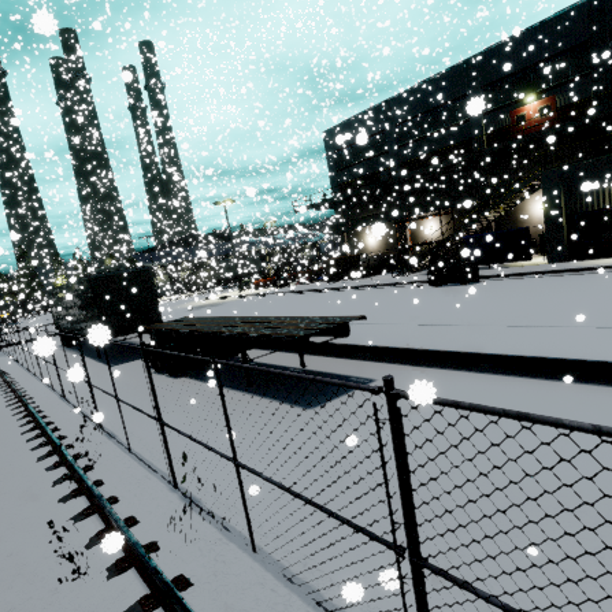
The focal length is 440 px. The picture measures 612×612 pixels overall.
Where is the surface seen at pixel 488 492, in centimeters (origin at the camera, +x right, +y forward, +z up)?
(223, 537, -231)

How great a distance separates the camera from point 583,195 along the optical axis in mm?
23488

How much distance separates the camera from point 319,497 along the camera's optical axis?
17.8 feet

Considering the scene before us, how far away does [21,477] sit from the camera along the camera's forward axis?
703 centimetres

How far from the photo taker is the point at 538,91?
3151cm

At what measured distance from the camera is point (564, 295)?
16.5 m

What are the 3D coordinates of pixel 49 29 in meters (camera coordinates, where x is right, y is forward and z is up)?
(-1.60, 2.76, 1.71)

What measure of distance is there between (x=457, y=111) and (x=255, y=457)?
36.5 m

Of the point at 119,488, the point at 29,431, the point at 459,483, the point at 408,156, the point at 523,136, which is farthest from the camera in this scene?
the point at 408,156

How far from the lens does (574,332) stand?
10321 millimetres

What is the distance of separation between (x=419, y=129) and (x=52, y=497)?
3955 centimetres

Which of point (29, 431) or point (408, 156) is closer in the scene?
point (29, 431)

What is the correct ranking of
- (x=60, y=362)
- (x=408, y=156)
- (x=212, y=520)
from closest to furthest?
(x=212, y=520) < (x=60, y=362) < (x=408, y=156)

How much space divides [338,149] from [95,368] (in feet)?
116

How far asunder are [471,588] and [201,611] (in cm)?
245

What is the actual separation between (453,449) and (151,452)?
5043mm

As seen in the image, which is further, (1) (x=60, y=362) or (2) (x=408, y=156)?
(2) (x=408, y=156)

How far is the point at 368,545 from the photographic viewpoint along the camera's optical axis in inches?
168

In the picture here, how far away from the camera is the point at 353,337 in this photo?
13.8 meters

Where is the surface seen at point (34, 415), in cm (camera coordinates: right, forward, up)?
(-649, 1003, -263)

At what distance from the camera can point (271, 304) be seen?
3170 cm

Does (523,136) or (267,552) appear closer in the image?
(267,552)

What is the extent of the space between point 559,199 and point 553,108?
10.6 meters
